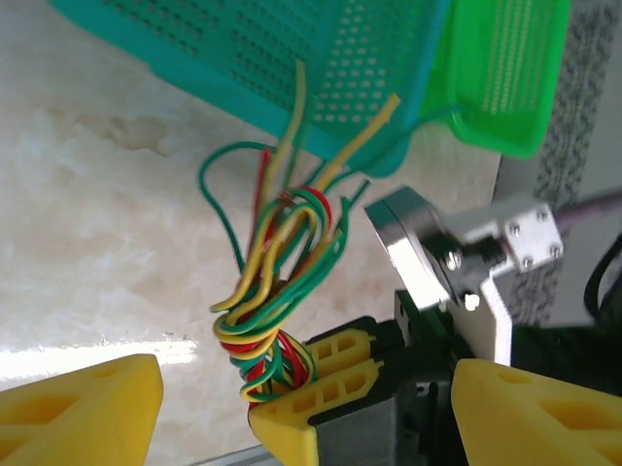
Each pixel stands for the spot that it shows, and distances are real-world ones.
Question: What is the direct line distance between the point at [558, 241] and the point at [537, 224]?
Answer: 0.9 cm.

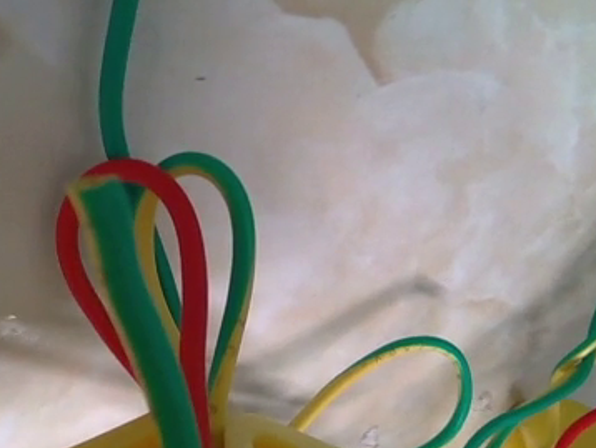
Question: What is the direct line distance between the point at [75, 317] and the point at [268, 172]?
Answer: 3.9 cm.

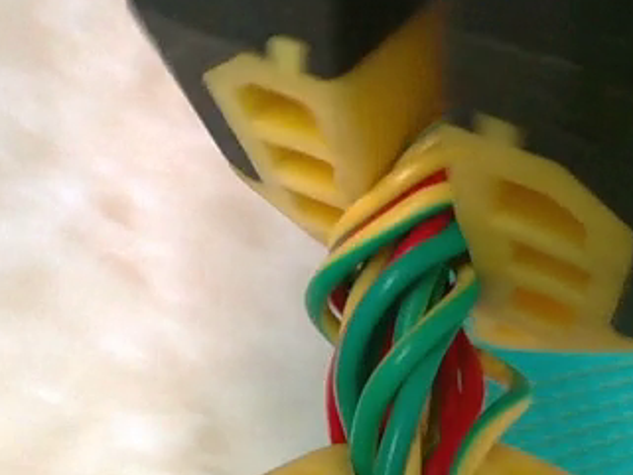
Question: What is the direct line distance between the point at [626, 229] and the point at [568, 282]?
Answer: 1.6 cm.

